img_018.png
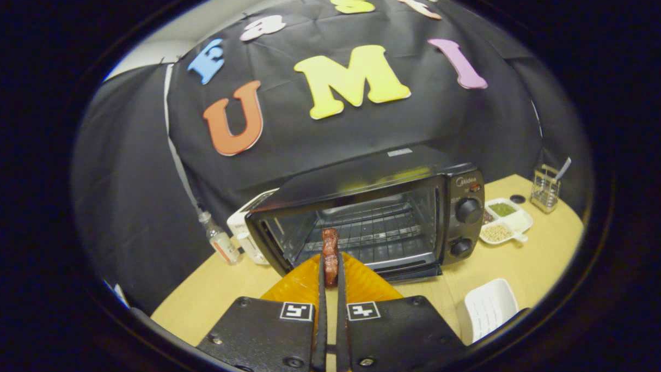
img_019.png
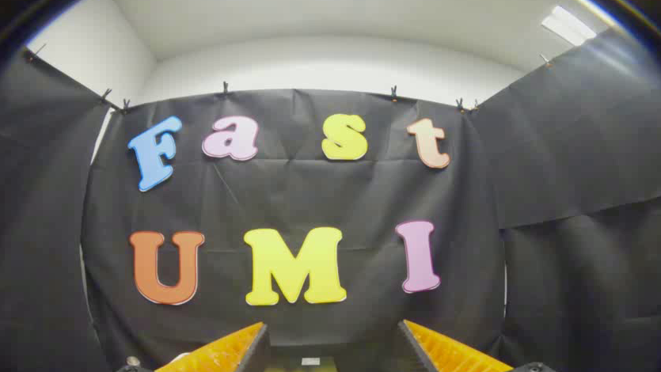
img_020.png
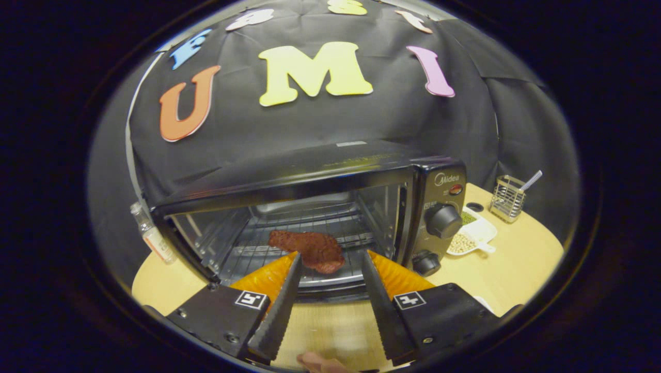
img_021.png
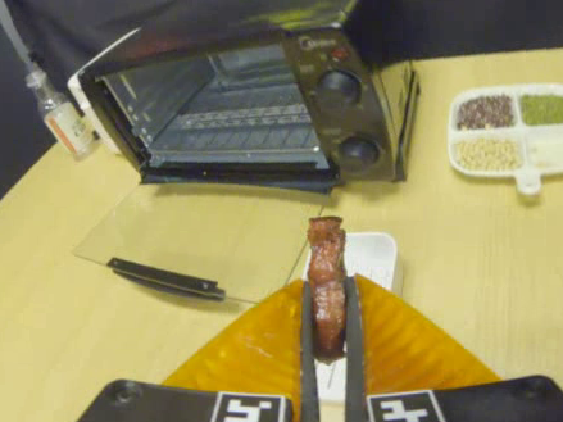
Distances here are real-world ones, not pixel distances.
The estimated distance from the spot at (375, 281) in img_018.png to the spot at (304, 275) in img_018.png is 48 millimeters.
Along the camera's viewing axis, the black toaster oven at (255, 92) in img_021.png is 554 millimeters out.
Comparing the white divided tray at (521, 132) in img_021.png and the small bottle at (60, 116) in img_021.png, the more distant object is the small bottle.
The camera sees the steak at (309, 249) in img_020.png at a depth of 202 millimeters.
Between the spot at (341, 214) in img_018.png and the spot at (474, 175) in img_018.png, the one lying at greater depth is the spot at (341, 214) in img_018.png.
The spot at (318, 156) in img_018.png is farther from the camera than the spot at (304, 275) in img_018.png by 488 millimeters.
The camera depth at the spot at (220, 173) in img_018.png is 673 millimeters.
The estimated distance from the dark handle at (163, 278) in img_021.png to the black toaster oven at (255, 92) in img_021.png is 332 millimeters.
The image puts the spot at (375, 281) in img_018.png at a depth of 92 millimeters.
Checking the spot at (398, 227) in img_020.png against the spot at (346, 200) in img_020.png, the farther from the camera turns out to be the spot at (346, 200) in img_020.png.
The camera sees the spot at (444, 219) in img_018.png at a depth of 187 millimeters.
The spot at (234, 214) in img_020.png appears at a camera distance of 273 millimeters.
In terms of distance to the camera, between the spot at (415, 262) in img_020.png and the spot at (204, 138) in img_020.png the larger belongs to the spot at (204, 138) in img_020.png.
